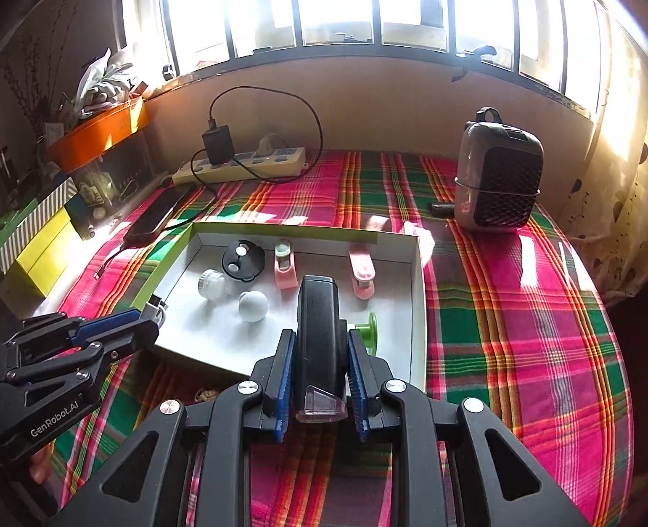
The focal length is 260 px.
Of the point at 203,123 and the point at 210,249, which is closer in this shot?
the point at 210,249

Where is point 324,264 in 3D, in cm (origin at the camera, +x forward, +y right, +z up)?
(25.1, 0.1, -0.1)

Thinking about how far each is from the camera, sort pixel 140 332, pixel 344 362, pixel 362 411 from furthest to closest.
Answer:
pixel 140 332, pixel 344 362, pixel 362 411

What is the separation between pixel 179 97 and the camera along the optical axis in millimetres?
418

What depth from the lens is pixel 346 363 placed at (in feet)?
0.340

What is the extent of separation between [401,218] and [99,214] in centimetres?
59.6

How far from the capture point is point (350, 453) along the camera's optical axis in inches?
5.25

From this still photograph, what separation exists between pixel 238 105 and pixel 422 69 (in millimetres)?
361

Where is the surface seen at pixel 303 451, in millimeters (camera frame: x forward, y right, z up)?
(136, -12, -122)

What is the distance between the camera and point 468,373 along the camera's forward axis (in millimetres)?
162

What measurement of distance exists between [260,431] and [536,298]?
280 mm

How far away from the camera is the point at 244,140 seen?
489mm

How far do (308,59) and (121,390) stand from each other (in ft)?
1.803

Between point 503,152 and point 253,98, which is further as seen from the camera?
point 253,98

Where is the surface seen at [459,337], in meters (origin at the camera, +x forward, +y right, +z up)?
(0.187, 0.113, -0.060)

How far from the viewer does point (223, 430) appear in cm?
5.6

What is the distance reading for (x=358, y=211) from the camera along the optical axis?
316 millimetres

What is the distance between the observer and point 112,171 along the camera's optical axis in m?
0.388

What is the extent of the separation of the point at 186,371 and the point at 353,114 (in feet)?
1.569

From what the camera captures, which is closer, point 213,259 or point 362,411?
point 362,411

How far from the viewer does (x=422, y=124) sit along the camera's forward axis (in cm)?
41.7

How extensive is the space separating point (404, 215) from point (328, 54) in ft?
1.083

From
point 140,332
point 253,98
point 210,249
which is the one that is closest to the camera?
point 140,332
